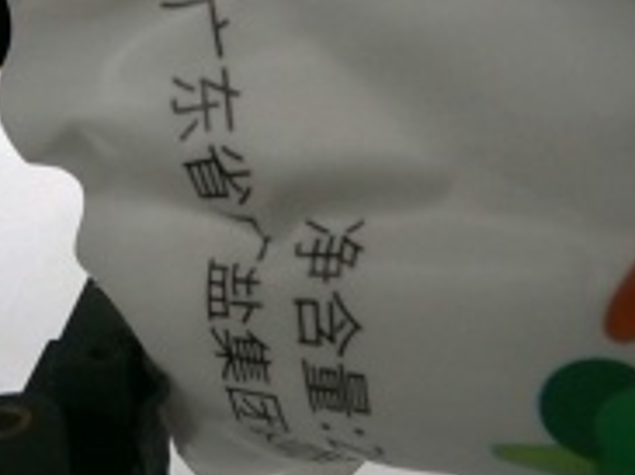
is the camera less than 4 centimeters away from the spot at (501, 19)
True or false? False.
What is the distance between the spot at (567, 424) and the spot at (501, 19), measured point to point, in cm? Estimated: 3.3 centimeters.
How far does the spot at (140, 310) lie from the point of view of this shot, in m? That's 0.075 meters.
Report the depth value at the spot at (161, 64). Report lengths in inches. Approximately 2.7 inches.
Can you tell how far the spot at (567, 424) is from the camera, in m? 0.064 meters from the camera.
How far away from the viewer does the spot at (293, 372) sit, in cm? It's roughly 6.9 centimeters from the lens.
